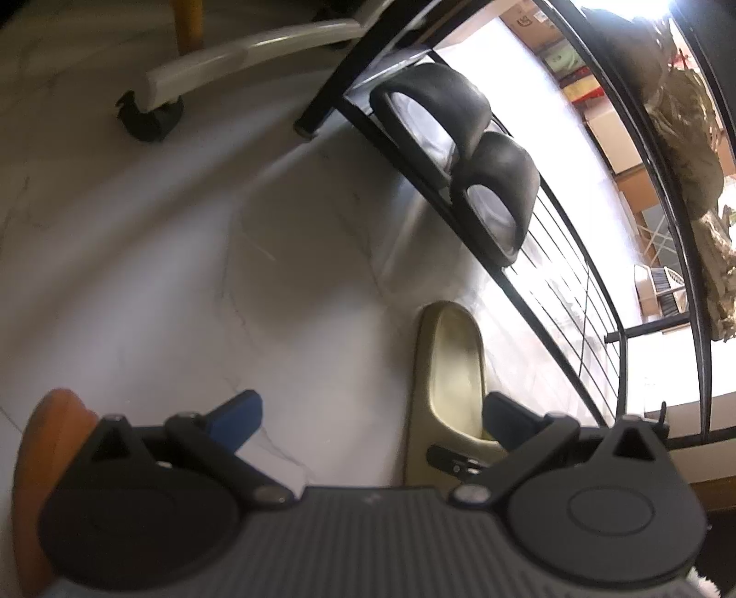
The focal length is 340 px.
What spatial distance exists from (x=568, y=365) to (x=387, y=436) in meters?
0.276

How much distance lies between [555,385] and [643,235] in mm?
2377

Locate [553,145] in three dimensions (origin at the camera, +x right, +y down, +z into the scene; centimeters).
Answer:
(57.3, -55.1, 86.7)

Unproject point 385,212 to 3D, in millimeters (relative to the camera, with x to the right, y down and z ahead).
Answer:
(13, -104, 323)

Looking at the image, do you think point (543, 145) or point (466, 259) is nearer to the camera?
point (466, 259)

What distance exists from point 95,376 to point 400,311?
0.815 ft

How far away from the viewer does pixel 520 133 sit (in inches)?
26.73

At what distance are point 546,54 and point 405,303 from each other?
2.681 m

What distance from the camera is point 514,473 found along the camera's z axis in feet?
0.216

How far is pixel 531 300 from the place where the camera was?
474 millimetres

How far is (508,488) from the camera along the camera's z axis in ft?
0.201

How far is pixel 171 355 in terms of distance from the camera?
0.609 feet

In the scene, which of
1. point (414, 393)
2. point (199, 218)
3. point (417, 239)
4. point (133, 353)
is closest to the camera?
point (133, 353)

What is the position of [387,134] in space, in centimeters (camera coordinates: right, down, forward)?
(1.3, -15.6, 25.9)

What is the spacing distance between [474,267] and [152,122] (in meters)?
0.365

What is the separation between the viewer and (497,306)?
1.345ft

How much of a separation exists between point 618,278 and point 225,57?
50.55 inches

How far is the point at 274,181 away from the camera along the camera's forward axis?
25.5 cm

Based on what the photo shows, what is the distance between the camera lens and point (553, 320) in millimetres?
506

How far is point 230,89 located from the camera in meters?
0.244

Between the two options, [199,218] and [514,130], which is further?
[514,130]

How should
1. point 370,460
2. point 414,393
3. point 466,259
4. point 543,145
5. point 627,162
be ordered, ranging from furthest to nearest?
1. point 627,162
2. point 543,145
3. point 466,259
4. point 414,393
5. point 370,460

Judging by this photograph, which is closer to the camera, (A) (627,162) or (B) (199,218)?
(B) (199,218)
